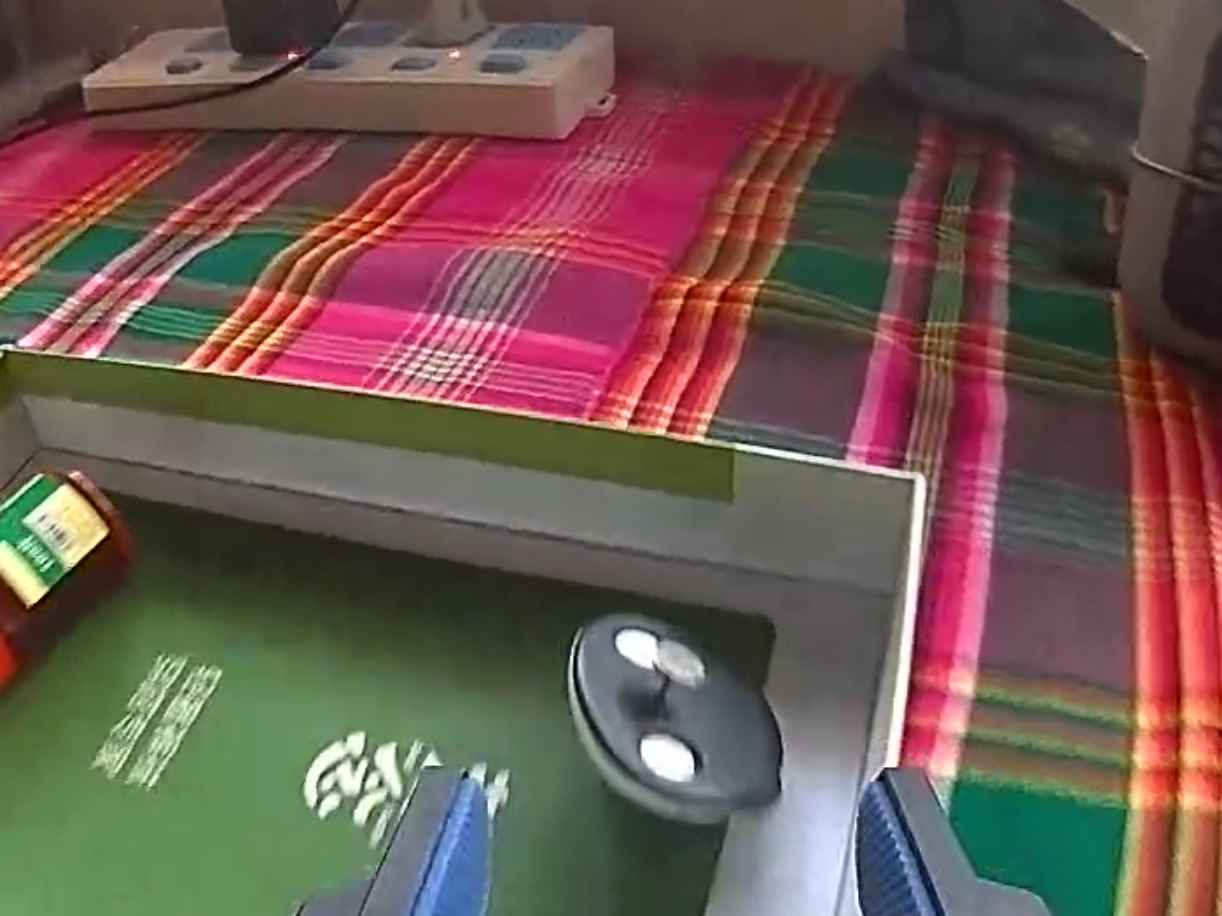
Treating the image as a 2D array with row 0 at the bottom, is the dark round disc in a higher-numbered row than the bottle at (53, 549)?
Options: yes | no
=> no
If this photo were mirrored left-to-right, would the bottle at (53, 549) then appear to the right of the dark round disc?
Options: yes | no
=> yes
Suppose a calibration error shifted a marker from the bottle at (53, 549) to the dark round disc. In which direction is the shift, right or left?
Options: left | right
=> right
